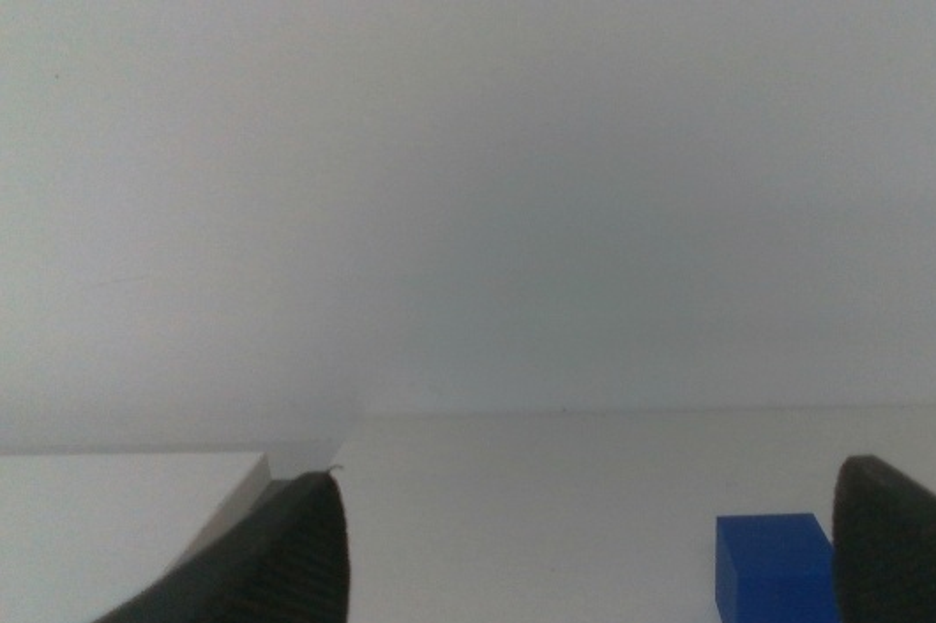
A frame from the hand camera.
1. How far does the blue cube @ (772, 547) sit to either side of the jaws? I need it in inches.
Right: 3.8 in.
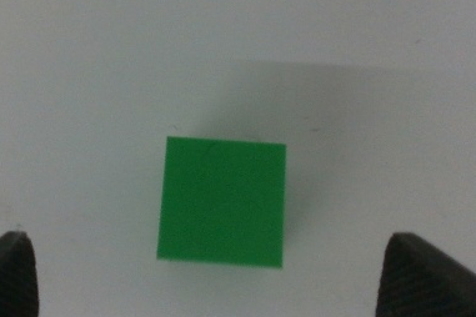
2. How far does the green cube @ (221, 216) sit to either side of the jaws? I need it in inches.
Right: 0.5 in.
